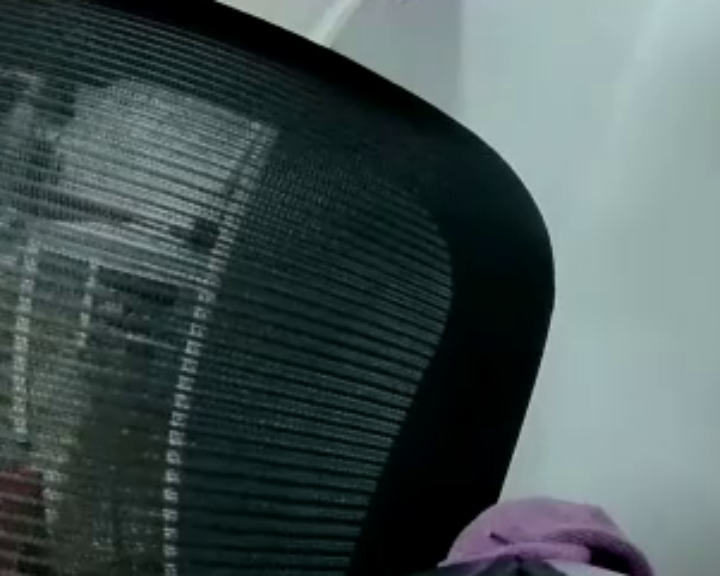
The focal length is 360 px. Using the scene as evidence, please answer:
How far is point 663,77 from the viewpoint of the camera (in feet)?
0.713

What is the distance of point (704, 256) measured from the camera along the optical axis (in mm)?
145

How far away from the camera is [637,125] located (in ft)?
0.735

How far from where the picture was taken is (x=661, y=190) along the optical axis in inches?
7.38

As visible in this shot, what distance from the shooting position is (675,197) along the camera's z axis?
0.177 m

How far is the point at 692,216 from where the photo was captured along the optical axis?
0.162 meters

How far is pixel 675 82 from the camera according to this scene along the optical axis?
0.676 feet
